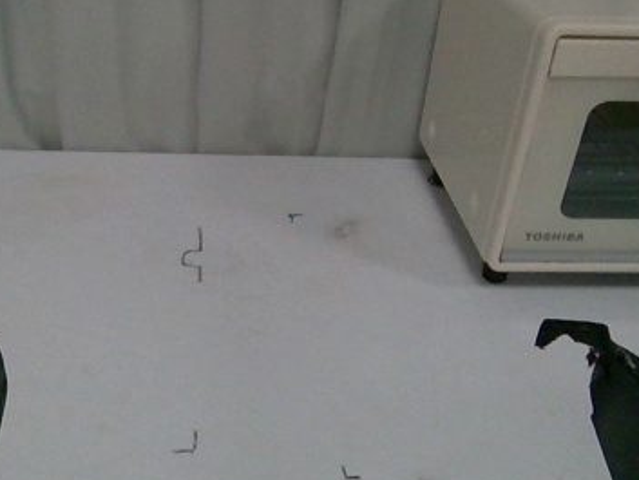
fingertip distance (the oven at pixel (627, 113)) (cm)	43.5
